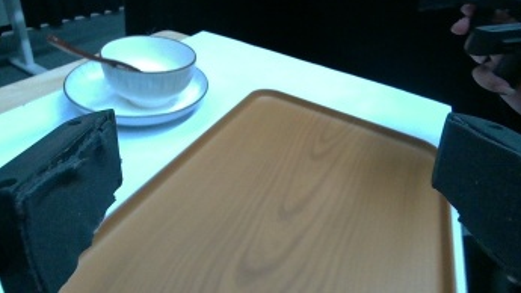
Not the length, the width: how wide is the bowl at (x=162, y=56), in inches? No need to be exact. 4 in
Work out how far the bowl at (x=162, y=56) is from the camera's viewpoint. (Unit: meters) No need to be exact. 0.45 m
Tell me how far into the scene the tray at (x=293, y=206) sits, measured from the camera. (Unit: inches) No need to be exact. 12 in
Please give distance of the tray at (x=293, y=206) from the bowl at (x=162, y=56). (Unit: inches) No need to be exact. 11 in
